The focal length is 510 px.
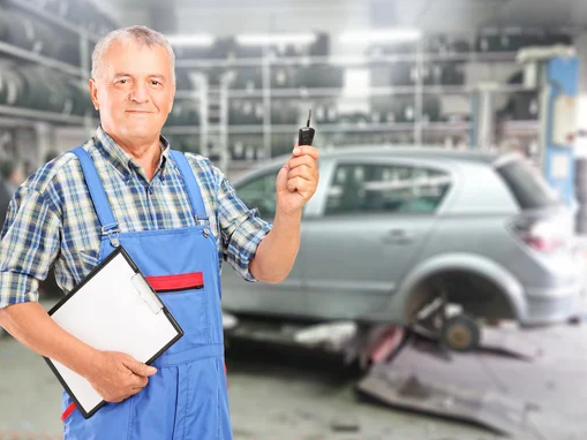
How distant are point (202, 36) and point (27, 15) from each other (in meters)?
3.47

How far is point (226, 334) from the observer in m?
3.03

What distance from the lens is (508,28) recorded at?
844 cm

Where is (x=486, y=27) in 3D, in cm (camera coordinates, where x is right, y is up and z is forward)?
(315, 316, 849)

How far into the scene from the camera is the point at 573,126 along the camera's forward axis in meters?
5.33

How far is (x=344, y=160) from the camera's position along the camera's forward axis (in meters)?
2.99

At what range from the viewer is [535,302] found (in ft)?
9.25

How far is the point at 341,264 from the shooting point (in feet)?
9.39

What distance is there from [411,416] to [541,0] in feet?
21.7

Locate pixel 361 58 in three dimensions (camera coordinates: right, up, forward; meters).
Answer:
(1.00, 2.39, 7.57)

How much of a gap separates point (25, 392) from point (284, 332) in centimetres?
147

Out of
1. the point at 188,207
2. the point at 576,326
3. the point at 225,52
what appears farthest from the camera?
the point at 225,52

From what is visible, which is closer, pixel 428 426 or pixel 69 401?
pixel 69 401

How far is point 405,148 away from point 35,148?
3897 mm

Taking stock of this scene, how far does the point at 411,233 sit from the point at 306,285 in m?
0.65

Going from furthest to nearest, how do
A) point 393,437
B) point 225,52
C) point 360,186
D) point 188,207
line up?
point 225,52, point 360,186, point 393,437, point 188,207

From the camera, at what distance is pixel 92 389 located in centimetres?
79

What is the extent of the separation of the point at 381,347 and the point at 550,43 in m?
7.00

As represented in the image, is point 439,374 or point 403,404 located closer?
point 403,404

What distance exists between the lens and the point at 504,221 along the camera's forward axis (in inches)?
108

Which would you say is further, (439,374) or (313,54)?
(313,54)

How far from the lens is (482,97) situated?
6.51 meters

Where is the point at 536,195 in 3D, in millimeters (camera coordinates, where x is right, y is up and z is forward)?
(1332, 136, 2850)
